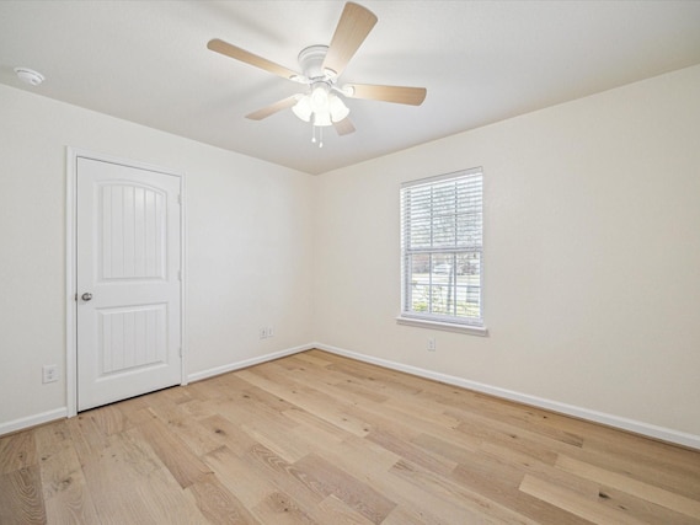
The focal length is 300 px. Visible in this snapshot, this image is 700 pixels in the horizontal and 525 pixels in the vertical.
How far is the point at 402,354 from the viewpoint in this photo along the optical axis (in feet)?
11.2

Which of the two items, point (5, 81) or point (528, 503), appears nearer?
point (528, 503)

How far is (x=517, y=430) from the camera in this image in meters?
2.20

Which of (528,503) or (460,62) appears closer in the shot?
(528,503)

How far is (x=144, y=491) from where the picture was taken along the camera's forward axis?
1623 mm

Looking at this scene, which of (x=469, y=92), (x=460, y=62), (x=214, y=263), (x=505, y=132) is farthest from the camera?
(x=214, y=263)

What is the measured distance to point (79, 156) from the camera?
8.07 ft

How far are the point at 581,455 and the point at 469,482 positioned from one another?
0.82m

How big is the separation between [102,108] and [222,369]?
2671mm

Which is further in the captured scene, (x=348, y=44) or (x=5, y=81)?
(x=5, y=81)

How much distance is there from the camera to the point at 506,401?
8.76 feet

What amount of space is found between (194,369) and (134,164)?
6.81 feet

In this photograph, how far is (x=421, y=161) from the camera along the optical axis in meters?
3.27

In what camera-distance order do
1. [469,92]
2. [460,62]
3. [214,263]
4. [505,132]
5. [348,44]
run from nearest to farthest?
[348,44], [460,62], [469,92], [505,132], [214,263]

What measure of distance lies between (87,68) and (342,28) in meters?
1.82

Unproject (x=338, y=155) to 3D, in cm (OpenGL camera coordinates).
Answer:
(-13, 126, -357)

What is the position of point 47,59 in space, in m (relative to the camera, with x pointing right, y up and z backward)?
(-1.90, 1.27, -1.88)

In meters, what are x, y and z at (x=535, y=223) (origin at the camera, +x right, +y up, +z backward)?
(1.57, 0.33, -2.59)

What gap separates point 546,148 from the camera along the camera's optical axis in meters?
2.52

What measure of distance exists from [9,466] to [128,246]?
1651mm

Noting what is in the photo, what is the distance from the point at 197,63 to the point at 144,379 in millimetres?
2685

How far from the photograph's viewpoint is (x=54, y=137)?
2.35 m

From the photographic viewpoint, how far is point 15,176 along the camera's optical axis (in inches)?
86.2
